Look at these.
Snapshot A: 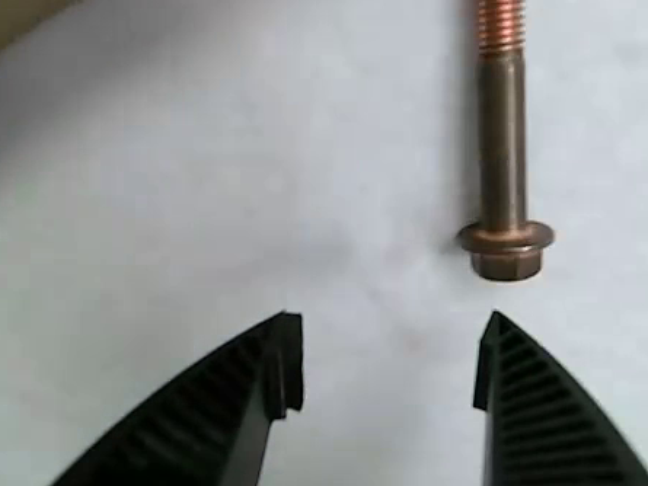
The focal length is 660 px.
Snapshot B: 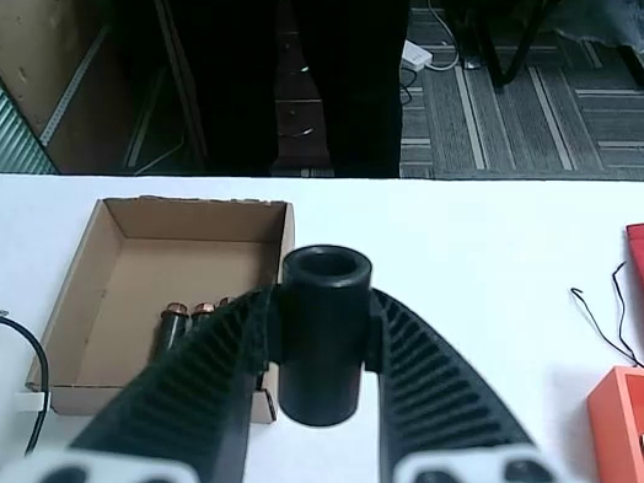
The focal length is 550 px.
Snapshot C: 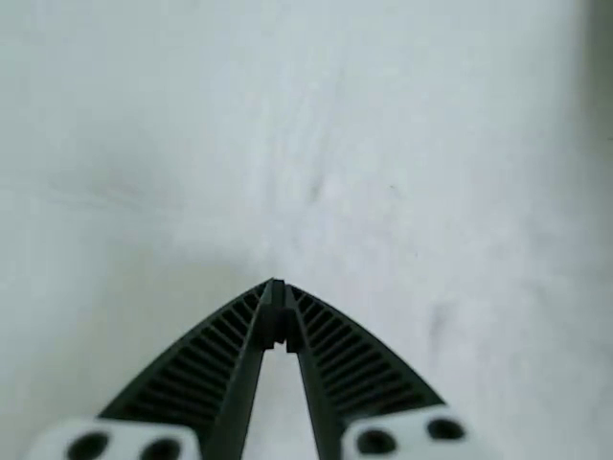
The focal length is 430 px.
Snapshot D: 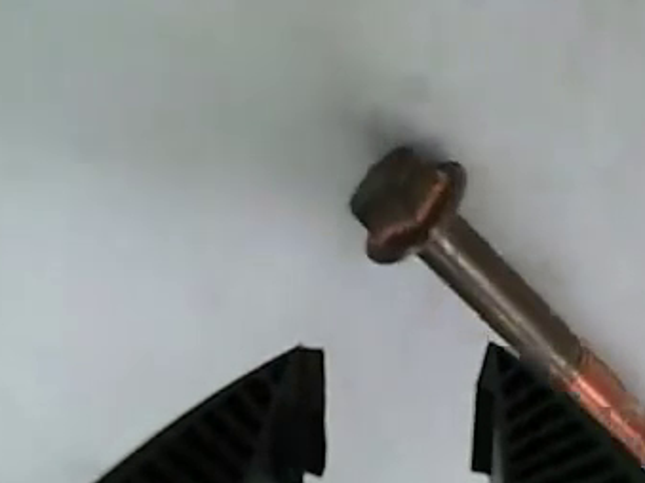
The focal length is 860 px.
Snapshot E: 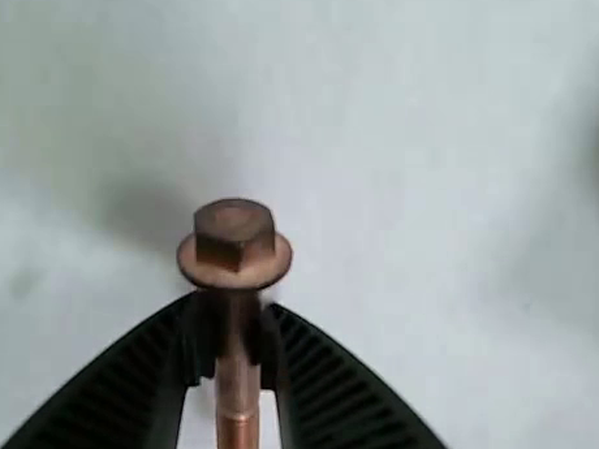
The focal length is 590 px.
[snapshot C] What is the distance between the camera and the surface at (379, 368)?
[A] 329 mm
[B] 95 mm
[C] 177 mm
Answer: B
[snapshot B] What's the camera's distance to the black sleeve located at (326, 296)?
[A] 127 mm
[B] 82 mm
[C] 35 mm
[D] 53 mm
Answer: A
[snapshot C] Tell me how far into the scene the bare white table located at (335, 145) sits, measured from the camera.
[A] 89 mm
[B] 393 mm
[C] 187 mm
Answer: C
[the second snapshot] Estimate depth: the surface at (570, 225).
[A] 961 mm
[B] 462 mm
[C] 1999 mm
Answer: B
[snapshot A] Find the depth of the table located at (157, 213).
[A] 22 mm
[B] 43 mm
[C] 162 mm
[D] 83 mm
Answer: C
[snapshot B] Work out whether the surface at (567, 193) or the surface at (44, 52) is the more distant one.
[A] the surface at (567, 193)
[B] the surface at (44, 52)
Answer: B
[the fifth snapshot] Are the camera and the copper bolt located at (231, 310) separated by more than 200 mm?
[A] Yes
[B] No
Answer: B
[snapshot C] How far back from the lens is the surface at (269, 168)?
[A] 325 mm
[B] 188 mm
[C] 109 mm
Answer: B
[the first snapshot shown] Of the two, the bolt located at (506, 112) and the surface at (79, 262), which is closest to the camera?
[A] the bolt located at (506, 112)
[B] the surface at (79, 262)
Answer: A
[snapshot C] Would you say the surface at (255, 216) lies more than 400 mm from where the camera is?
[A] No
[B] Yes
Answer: A
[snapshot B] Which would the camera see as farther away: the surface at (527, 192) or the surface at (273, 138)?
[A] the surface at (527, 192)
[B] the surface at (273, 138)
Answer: B
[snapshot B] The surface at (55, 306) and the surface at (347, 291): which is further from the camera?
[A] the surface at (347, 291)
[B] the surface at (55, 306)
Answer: B
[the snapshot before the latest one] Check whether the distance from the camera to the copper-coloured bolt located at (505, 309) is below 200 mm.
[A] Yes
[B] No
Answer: A
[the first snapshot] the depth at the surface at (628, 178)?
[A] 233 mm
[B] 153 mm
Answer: B
